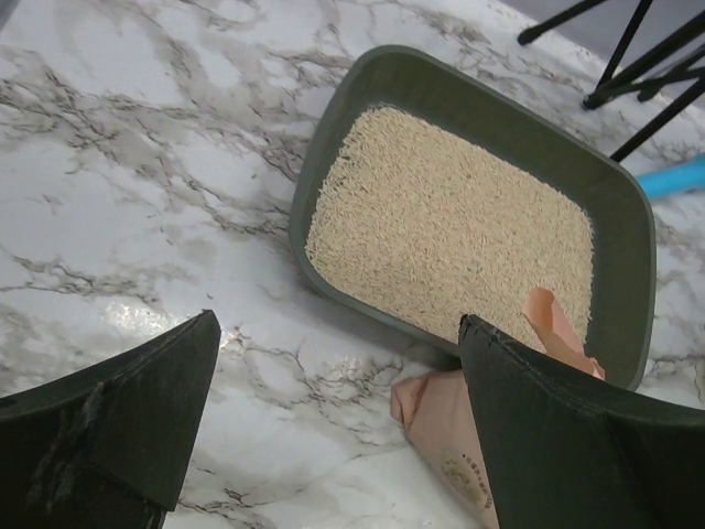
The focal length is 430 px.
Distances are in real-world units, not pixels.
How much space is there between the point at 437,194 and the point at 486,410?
33.6 cm

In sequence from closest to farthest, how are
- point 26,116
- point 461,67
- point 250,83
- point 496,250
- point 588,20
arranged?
point 26,116
point 250,83
point 496,250
point 461,67
point 588,20

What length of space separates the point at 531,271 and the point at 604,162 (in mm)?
136

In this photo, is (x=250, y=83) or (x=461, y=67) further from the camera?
(x=461, y=67)

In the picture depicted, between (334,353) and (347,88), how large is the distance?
223 millimetres

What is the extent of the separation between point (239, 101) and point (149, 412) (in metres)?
0.35

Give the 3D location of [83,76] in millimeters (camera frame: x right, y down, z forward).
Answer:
(-227, -161, 356)

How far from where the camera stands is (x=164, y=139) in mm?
365

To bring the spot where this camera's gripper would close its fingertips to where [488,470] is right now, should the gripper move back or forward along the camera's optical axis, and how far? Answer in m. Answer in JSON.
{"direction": "back", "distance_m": 0.031}

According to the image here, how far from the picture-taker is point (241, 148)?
1.264ft

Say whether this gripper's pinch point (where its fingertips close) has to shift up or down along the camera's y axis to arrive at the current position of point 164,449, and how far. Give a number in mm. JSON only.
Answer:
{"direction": "down", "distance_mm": 27}

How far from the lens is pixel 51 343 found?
0.30 m

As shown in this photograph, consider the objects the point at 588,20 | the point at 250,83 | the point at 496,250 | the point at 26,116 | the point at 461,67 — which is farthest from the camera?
the point at 588,20

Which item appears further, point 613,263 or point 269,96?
point 613,263

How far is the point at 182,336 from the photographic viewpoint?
0.394 ft

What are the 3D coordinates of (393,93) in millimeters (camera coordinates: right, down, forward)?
(38, -177, 431)

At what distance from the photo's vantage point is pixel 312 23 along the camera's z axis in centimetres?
44.5

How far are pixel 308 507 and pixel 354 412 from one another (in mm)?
78

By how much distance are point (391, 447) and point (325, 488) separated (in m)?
0.06

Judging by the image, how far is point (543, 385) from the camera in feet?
0.28

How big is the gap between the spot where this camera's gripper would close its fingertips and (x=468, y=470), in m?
0.22

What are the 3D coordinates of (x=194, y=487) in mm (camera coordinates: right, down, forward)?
(-116, 157, 308)

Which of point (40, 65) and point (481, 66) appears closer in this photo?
point (40, 65)

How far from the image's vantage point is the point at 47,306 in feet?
1.01

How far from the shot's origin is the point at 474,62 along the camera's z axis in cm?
50.7

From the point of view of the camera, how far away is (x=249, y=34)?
0.42 m

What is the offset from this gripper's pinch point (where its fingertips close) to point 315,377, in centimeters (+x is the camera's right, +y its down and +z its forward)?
(-2.7, 7.0, 20.6)
